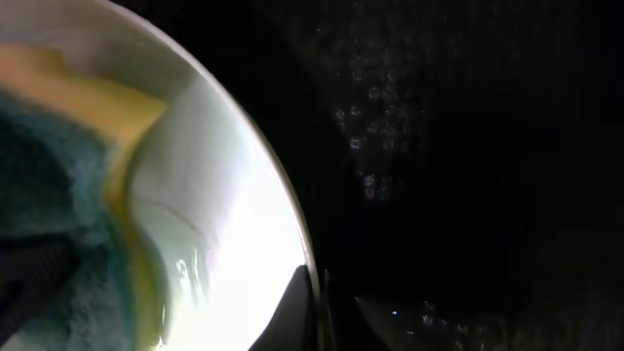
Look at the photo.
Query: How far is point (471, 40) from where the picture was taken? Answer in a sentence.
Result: It's about 7.7 cm away.
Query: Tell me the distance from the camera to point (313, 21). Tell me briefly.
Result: Roughly 8.9 cm from the viewpoint.
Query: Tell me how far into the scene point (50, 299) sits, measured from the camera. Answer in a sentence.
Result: It's 11.0 cm away.
